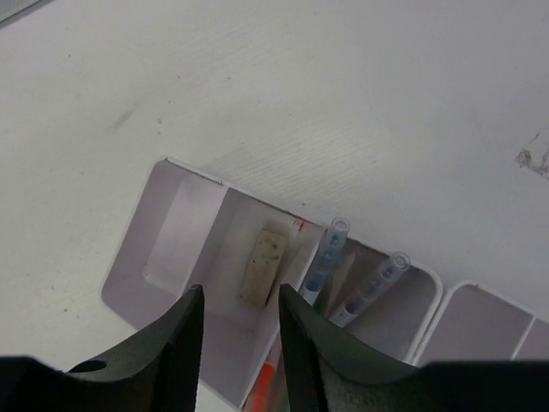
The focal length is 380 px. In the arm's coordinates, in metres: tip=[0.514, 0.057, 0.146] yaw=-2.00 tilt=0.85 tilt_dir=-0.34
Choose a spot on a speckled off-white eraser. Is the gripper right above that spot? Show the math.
Speckled off-white eraser: at (269, 250)
Spot straight below the gripper: (261, 258)
Error right in the image ~ 0.006 m
Error up in the image ~ 0.005 m
Image right, in the arm's axes = (cos(yaw), sin(yaw)) = (cos(-2.00), sin(-2.00)) = (-0.416, -0.909)
Image up, in the arm's axes = (-sin(yaw), cos(yaw)) = (0.909, -0.416)
Move = error right * image right + error up * image up = 0.006 * (-0.416, -0.909) + 0.005 * (0.909, -0.416) = (0.002, -0.008) m
Target = tip + move = (0.514, 0.057) + (0.002, -0.008) = (0.516, 0.049) m
Distance to move = sqrt(0.002**2 + (-0.008)**2) = 0.008 m
Lined up (within 0.02 m)? 0.008 < 0.02, so yes
